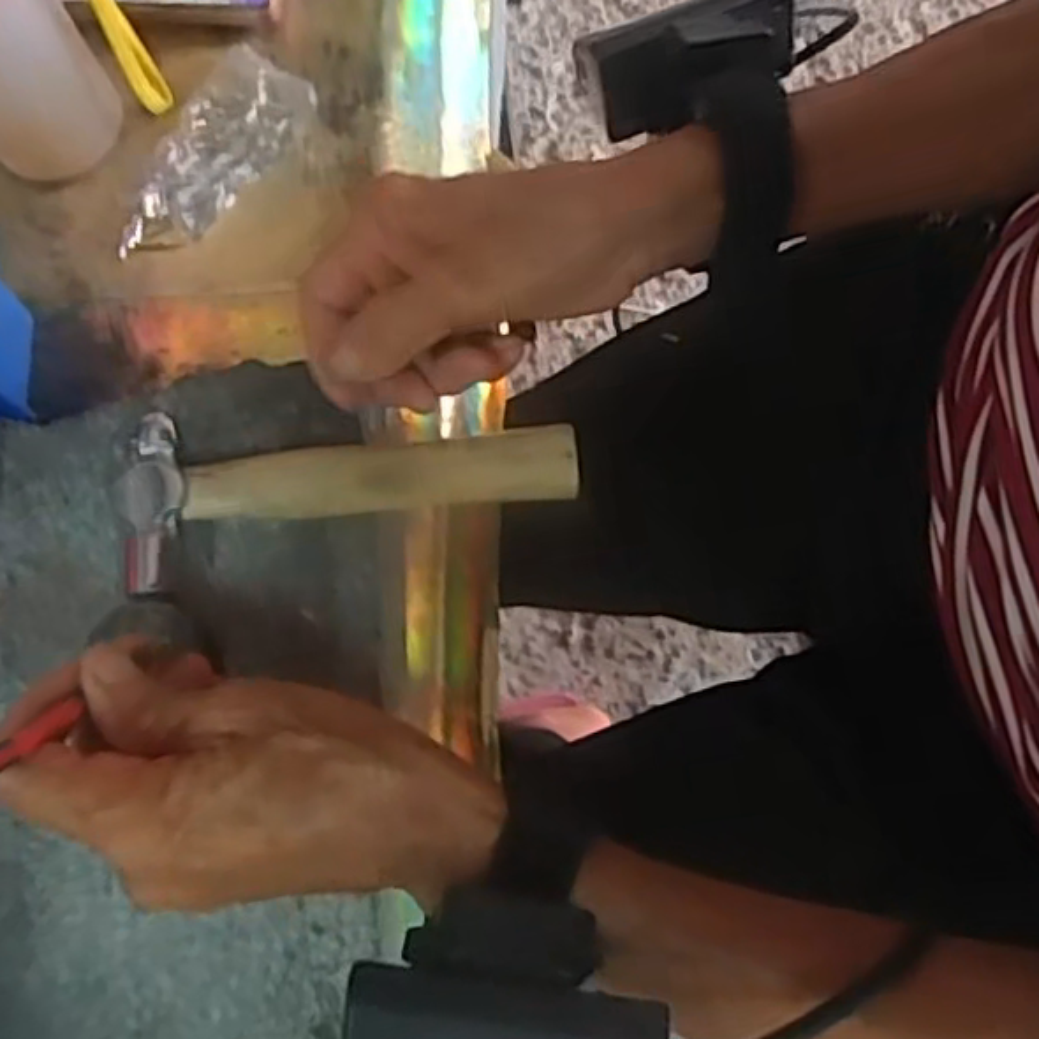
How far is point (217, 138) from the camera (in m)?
0.447
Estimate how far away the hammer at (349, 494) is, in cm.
34.8
